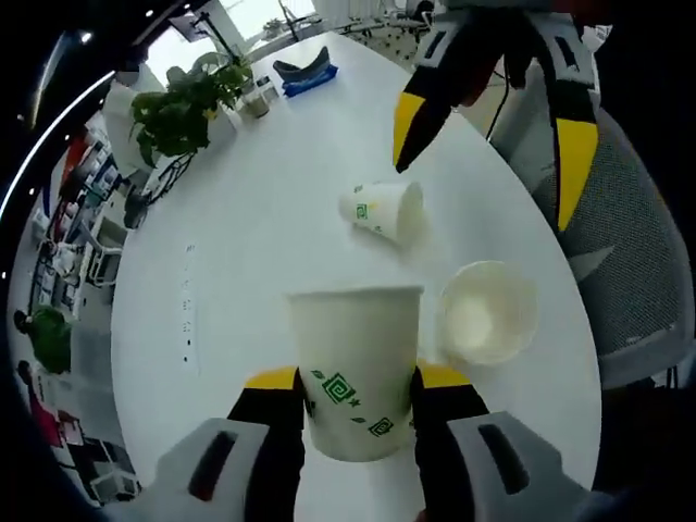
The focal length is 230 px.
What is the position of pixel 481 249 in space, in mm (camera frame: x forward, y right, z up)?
(250, 154, 15)

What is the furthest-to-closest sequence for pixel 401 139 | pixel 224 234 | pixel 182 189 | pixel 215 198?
pixel 182 189
pixel 215 198
pixel 224 234
pixel 401 139

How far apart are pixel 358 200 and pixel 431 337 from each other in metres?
0.17

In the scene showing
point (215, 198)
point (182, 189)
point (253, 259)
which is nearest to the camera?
point (253, 259)

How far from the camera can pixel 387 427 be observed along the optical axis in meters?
0.08

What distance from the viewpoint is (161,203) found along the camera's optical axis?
1.799ft

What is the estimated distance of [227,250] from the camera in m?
0.36

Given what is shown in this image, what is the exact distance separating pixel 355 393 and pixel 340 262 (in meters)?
0.22

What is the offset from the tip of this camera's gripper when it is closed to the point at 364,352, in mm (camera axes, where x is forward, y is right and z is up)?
(-44, 6, 17)

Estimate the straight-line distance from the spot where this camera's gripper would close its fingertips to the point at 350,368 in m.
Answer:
0.04

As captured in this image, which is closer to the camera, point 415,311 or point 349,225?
point 415,311

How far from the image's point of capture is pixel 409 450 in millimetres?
184

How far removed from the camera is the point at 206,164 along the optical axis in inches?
20.74

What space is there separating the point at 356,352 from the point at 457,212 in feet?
0.84

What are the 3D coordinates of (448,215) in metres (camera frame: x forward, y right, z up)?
(0.277, 0.122, 0.059)

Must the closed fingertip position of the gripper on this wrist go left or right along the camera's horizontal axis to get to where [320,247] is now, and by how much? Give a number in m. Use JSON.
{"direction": "left", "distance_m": 0.043}

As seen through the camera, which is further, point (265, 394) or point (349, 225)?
point (349, 225)

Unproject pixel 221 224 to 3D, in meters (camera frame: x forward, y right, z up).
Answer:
(0.390, -0.258, 0.072)

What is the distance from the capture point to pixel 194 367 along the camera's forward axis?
290 millimetres

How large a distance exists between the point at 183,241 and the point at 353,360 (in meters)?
0.52

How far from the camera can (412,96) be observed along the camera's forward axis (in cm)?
10.6

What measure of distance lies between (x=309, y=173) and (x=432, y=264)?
0.837 feet

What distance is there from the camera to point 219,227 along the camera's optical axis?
38.8 centimetres

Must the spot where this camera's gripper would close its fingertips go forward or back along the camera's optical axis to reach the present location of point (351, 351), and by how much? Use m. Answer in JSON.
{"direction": "back", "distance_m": 0.044}

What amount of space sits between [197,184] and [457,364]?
68.6 cm

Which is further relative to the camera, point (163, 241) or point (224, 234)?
point (163, 241)

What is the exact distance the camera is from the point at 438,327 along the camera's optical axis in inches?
9.16
